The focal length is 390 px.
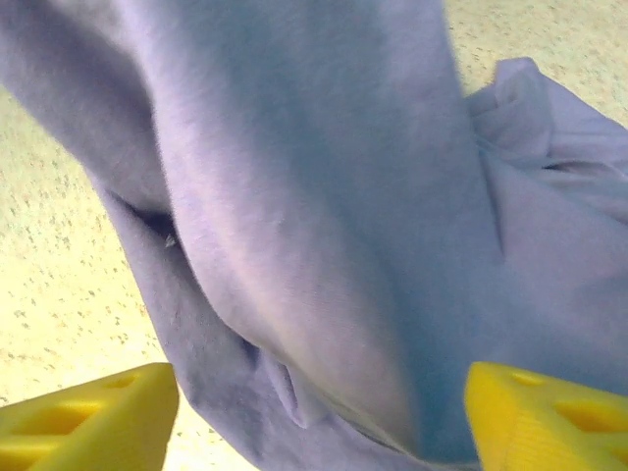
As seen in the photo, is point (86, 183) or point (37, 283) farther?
point (86, 183)

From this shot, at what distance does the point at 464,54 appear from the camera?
12.28 inches

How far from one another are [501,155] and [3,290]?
335mm

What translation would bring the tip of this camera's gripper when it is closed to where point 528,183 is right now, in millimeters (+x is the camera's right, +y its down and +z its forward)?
(119, -66, 123)

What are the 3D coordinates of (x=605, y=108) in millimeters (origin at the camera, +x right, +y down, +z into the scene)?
(216, -97, 282)

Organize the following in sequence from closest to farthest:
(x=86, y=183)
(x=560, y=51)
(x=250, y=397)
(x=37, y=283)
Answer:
(x=250, y=397)
(x=37, y=283)
(x=86, y=183)
(x=560, y=51)

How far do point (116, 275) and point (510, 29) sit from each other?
1.191 feet

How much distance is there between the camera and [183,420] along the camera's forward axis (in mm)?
211

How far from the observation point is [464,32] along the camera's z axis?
32.2 centimetres

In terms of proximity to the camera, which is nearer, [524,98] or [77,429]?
[77,429]

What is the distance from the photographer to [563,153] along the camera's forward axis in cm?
25.7

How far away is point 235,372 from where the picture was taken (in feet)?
0.646

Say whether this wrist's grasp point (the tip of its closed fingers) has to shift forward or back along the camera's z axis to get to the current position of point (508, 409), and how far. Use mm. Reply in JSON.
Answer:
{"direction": "back", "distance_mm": 19}

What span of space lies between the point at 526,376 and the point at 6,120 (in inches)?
15.64

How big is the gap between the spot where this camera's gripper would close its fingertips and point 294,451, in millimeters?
119

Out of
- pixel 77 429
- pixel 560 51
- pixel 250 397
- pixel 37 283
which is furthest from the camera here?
pixel 560 51

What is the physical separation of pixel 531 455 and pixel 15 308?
291 millimetres

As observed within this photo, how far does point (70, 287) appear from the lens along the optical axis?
24.8 centimetres

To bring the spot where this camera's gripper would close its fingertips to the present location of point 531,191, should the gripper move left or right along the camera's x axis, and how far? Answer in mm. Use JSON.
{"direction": "right", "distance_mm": 119}

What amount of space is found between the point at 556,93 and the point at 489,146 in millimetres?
93

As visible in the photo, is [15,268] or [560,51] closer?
[15,268]

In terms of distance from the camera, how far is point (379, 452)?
7.31 inches

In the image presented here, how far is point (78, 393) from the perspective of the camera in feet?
0.244

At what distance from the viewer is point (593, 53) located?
0.304 m

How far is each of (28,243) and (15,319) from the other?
0.174 ft

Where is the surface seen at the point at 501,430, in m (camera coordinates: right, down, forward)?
(0.038, 0.039, 0.077)

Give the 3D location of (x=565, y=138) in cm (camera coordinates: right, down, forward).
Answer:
(17.0, -6.9, 25.9)
